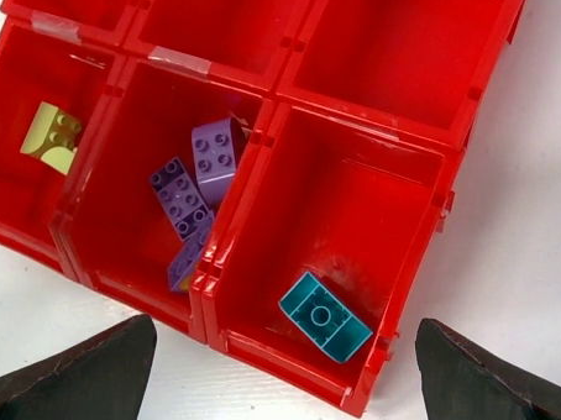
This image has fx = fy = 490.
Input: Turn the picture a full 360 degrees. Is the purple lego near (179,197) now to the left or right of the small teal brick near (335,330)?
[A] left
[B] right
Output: [A]
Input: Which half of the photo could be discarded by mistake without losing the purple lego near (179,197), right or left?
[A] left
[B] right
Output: [B]
